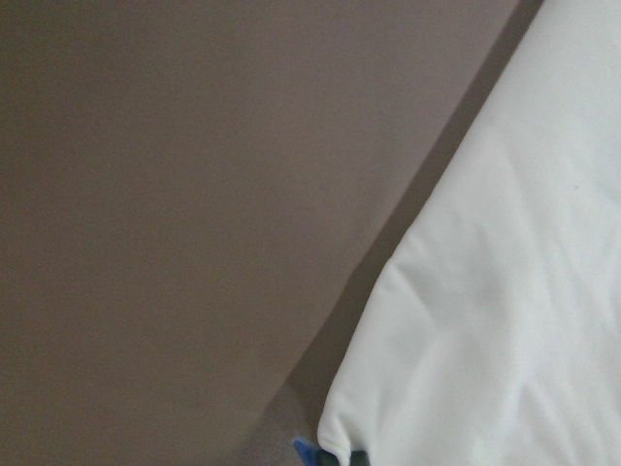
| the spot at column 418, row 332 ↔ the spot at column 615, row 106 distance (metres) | 0.129 |
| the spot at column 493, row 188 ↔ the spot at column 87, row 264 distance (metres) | 0.160 |
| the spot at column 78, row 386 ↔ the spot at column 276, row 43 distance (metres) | 0.148 |
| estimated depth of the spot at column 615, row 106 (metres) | 0.192 |
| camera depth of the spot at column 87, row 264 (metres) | 0.165 |
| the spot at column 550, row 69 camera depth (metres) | 0.188 |
